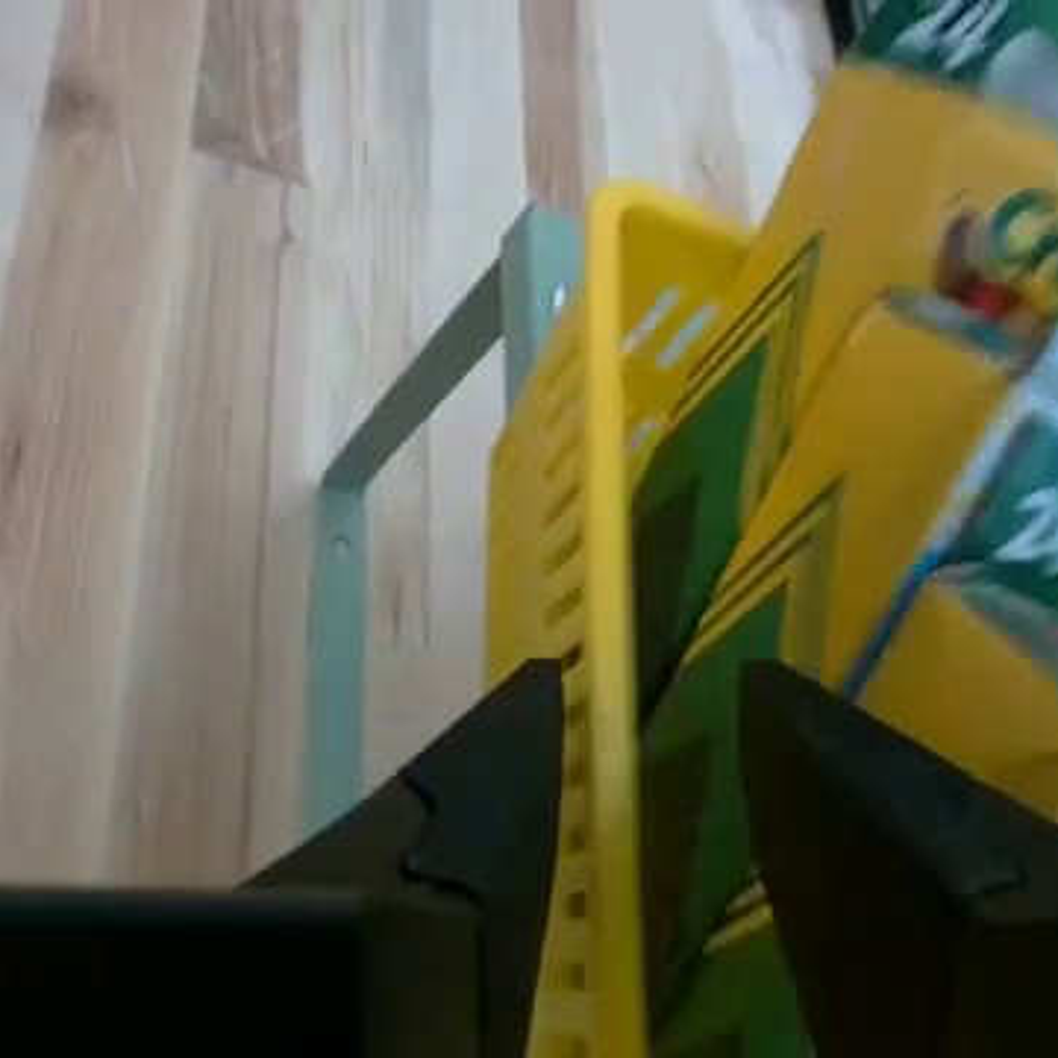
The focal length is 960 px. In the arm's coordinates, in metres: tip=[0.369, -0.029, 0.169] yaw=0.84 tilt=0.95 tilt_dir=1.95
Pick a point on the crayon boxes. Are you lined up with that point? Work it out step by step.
Crayon boxes: at (1033, 530)
Spot straight below the gripper: (236, 865)
Gap right in the image ≈ 0.020 m
Gap up in the image ≈ 0.012 m
Image right, in the arm's axes = (cos(yaw), sin(yaw)) = (cos(0.84), sin(0.84)) = (0.667, 0.745)
Image up, in the arm's axes = (-sin(yaw), cos(yaw)) = (-0.745, 0.667)
Move = gap right × image right + gap up × image up = 0.020 × (0.667, 0.745) + 0.012 × (-0.745, 0.667) = (0.004, 0.023) m
Target = tip + move = (0.369, -0.029) + (0.004, 0.023) = (0.373, -0.006) m
Distance to move = √(0.004² + 0.023²) = 0.023 m
Lined up (within 0.02 m)? 0.023 ≥ 0.02, so no
